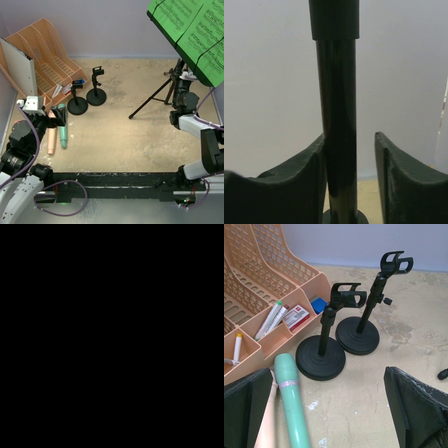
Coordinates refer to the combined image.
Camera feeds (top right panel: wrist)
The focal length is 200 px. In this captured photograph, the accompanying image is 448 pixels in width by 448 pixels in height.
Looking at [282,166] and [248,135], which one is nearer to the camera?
[282,166]

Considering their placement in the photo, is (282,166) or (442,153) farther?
(442,153)

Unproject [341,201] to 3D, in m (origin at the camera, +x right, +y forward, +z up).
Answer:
(0.004, 0.123, -0.055)

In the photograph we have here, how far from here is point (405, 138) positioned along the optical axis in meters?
0.564

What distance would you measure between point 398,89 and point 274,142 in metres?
0.345

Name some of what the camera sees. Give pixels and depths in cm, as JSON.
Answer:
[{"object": "black metal tripod pole", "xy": [337, 93], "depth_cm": 10.1}]

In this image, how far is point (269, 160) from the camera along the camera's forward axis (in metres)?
0.545

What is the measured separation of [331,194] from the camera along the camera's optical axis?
0.124 m

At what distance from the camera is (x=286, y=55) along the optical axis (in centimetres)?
46.4

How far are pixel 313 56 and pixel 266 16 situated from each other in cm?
12.2

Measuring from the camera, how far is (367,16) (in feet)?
1.479

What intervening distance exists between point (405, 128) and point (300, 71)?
1.039 feet

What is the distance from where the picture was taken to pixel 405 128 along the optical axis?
1.816 feet

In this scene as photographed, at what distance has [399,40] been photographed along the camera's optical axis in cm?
47.4

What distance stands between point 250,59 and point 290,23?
0.119 meters

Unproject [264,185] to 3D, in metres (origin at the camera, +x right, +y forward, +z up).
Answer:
(-0.015, 0.044, -0.016)

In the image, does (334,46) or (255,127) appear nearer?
(334,46)

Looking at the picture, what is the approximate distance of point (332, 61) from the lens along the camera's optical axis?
9.6 centimetres
